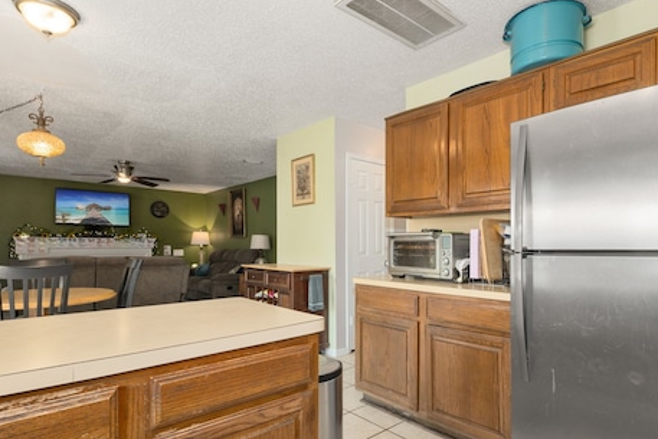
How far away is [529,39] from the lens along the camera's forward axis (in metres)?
2.02

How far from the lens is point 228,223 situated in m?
8.70

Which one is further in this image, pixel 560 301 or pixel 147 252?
pixel 147 252

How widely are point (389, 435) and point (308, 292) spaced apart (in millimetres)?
1839

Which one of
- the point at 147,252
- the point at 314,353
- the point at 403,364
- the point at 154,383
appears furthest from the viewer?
the point at 147,252

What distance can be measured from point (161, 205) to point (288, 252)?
18.3 feet

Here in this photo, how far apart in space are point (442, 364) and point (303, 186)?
9.35 feet

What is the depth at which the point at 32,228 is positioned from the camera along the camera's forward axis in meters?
7.88

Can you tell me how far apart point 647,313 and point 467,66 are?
2203mm

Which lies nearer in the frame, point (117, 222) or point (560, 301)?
point (560, 301)

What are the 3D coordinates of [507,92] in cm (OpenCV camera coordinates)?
(104, -73, 210)

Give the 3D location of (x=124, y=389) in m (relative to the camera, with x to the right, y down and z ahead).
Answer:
(-0.43, 0.37, 0.84)

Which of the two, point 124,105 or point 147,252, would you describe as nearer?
point 124,105

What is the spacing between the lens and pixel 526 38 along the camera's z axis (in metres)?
2.04

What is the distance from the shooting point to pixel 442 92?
2.94 m

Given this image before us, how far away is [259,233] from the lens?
772 centimetres

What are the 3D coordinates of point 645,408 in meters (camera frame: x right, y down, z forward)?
(1.05, 0.63, 1.07)

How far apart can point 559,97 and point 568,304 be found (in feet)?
3.79

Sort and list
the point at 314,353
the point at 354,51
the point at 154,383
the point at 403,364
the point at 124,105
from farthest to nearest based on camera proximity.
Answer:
the point at 124,105 > the point at 354,51 > the point at 403,364 > the point at 314,353 > the point at 154,383

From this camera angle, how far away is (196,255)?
30.6 ft

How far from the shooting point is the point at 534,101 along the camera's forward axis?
1963mm

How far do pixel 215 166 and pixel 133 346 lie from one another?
599 centimetres

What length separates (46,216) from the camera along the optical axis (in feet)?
26.5
